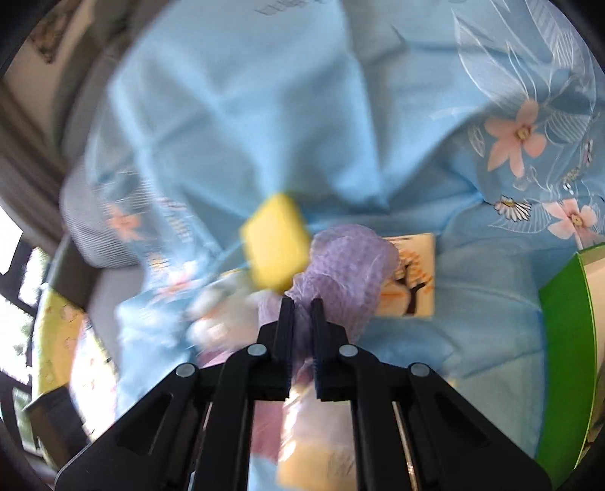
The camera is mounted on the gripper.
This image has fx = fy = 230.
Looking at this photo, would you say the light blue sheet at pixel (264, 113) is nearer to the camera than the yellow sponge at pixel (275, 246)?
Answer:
Yes.
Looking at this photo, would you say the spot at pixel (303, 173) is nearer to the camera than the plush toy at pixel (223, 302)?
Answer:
No.
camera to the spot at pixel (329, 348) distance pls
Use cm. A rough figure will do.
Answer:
Around 8 centimeters.
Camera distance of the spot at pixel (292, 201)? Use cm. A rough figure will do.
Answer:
Around 24 centimeters.
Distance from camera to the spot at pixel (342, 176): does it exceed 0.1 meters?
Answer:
Yes.
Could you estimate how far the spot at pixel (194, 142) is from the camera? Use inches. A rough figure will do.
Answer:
Around 9 inches.
